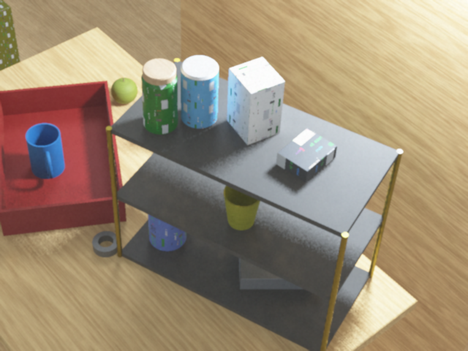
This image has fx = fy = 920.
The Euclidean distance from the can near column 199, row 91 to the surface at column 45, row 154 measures 54 centimetres.
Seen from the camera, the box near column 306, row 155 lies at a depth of 158 centimetres.
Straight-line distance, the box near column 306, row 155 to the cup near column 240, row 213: 19 centimetres.
